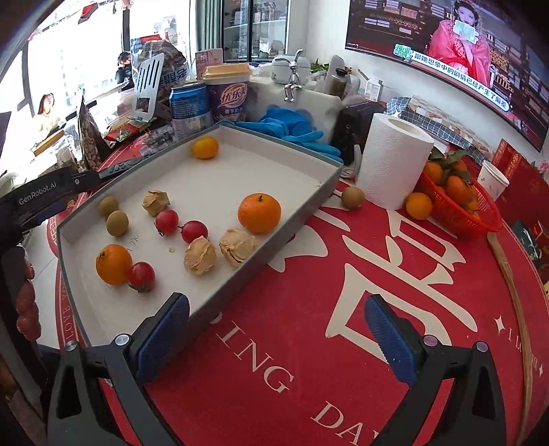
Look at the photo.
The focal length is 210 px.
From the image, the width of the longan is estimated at 1.0 inches.
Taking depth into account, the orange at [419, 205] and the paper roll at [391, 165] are 2.4 inches apart.
